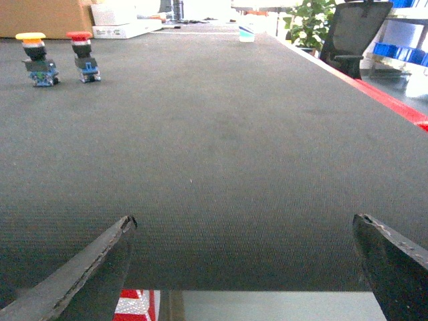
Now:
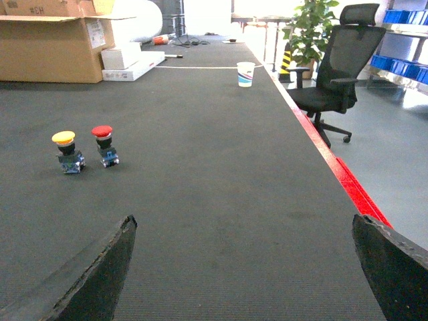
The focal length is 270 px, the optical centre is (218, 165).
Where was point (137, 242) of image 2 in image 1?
[112, 129]
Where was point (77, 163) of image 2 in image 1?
[50, 74]
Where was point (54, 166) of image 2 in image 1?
[23, 82]
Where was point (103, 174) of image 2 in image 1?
[80, 87]
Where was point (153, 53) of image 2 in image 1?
[149, 20]
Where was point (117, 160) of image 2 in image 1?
[98, 78]
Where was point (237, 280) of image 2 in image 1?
[243, 158]
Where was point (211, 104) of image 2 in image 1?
[210, 50]
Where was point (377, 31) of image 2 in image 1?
[383, 7]
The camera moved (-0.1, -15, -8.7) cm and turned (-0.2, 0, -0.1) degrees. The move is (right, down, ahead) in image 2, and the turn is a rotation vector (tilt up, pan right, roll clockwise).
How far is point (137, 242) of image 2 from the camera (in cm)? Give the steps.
Match in image 1: (112, 129)
Lens distortion: small
With the camera's turn undone = (112, 129) rotated by (0.2, 0, 0.1) degrees = (112, 128)
Parallax in y = 128 − 242 = -114 px
Pixels from centre = 128 − 165 = -37 px
Depth = (focal length × move down − pixels from centre × move ahead) ÷ parallax = (270 × (-15) − (-37) × (-8.7)) ÷ (-114) = (-4050 − 321.9) ÷ (-114) = -4371.9 ÷ (-114) = 38.3 cm
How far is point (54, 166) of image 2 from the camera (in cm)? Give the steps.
Match in image 1: (23, 82)
Lens distortion: small
With the camera's turn undone = (23, 82) rotated by (0.2, 0, 0.1) degrees = (23, 81)
Parallax in y = 81 − 166 = -85 px
Pixels from centre = 81 − 165 = -84 px
Depth = (focal length × move down − pixels from centre × move ahead) ÷ parallax = (270 × (-15) − (-84) × (-8.7)) ÷ (-85) = (-4050 − 730.8) ÷ (-85) = -4780.8 ÷ (-85) = 56.2 cm
